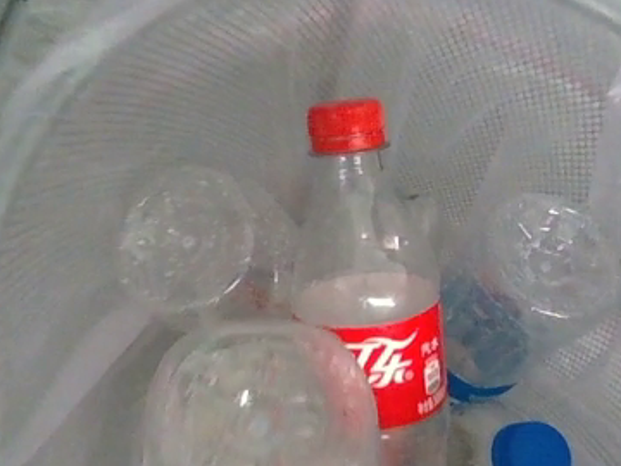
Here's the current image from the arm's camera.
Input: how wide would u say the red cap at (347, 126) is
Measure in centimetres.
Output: 2.0 cm.
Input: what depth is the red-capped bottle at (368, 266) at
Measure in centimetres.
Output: 26.8 cm.
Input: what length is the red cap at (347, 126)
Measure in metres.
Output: 0.029 m.
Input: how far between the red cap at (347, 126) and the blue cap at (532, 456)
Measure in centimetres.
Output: 16.4 cm.
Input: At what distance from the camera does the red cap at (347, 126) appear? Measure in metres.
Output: 0.259 m.
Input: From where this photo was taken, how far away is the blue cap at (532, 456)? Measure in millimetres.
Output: 292 mm.
